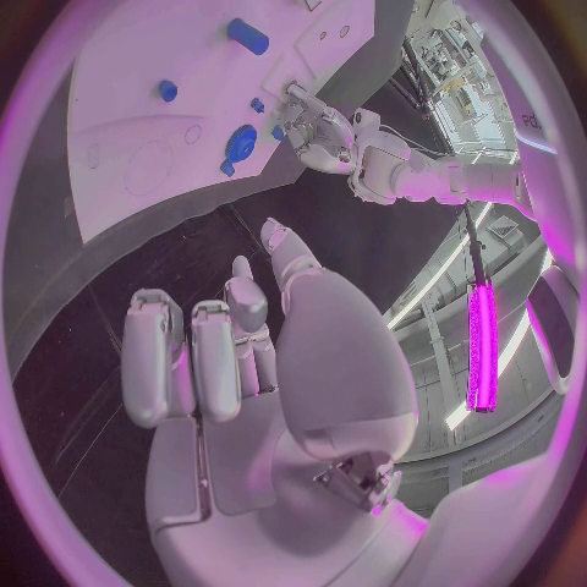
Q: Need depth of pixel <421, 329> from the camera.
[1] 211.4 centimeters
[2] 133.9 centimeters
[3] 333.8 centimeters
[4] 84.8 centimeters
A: [1]
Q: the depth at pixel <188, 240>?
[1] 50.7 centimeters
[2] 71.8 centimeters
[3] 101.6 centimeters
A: [2]
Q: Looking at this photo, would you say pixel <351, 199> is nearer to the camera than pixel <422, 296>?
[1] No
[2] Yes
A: [2]
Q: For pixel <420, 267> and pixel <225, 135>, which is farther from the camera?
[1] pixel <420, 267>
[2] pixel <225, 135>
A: [1]
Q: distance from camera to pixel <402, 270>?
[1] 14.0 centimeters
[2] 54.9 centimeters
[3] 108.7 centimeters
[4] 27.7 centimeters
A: [3]
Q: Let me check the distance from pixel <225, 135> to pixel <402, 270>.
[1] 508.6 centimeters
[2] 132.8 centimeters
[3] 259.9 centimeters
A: [2]
